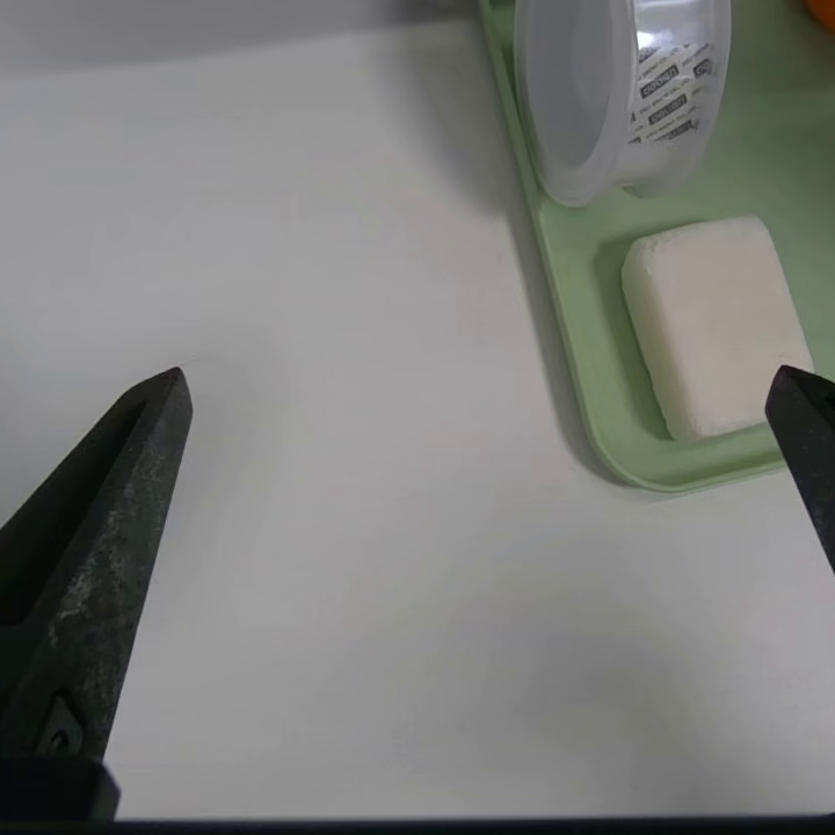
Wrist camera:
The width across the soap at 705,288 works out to 63 millimeters.
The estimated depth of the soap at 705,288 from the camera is 298 millimeters.
